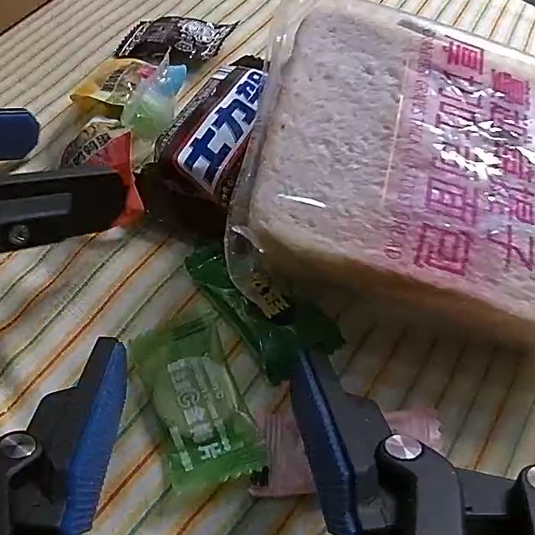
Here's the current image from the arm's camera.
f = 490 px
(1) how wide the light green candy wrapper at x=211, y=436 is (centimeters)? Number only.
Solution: 2.2
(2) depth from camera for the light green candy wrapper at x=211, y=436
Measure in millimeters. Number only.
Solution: 112
